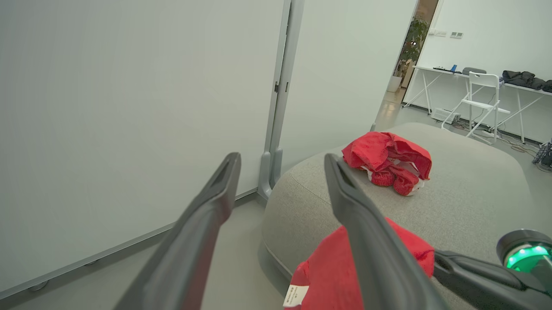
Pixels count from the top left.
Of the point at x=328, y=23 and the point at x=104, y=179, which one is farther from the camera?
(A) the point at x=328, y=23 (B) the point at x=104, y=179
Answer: A
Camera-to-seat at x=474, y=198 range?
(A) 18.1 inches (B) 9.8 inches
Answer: A
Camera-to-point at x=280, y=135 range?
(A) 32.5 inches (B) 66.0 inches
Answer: A
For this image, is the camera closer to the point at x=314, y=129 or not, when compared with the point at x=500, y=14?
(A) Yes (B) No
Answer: A
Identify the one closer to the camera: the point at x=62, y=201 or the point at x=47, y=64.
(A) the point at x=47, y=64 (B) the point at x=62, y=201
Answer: A
